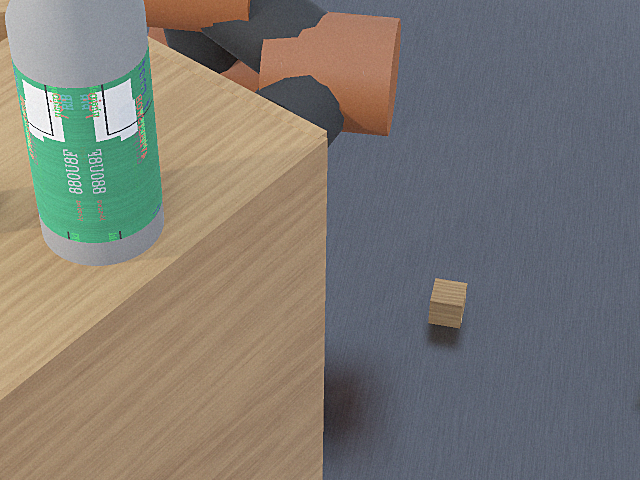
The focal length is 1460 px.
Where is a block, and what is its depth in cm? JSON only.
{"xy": [447, 303], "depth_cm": 133.6}
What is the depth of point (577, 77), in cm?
162.5
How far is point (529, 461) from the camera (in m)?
1.246
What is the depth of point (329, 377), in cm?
131.1
